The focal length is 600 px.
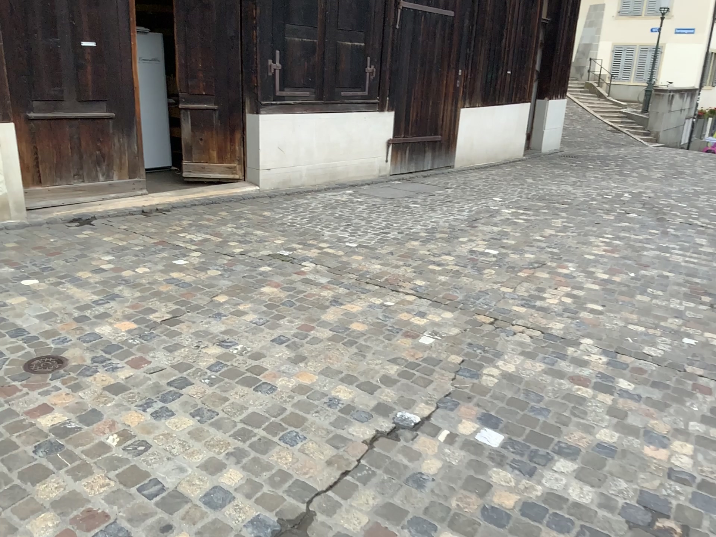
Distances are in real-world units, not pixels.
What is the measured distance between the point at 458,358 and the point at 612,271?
210 centimetres

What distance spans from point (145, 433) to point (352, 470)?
31.6 inches

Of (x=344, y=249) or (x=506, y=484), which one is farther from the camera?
(x=344, y=249)

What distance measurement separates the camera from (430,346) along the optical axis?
3119mm

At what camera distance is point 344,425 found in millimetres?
2412

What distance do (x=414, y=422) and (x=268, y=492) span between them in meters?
0.70

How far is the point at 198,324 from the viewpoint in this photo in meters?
3.23

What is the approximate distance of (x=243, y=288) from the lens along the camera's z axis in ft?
12.4

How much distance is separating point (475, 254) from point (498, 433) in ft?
8.31

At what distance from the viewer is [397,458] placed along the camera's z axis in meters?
2.23

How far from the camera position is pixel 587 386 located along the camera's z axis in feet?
9.15

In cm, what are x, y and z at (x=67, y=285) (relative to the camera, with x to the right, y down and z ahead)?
(-172, 10, 363)

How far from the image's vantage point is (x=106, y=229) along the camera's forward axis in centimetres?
485

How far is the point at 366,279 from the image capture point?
4.07 metres

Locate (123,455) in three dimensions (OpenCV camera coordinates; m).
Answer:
(-0.82, 0.67, 2.15)

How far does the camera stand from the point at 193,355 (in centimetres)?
289

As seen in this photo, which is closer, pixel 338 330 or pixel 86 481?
pixel 86 481

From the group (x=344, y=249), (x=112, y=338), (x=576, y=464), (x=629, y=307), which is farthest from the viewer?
(x=344, y=249)

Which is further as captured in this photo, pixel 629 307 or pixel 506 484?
pixel 629 307

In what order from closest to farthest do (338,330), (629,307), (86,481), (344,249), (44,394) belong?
1. (86,481)
2. (44,394)
3. (338,330)
4. (629,307)
5. (344,249)

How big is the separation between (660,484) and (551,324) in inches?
54.8

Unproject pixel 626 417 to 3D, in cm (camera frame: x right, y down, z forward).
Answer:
(117, 63, 256)

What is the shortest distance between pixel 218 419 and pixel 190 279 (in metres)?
1.64
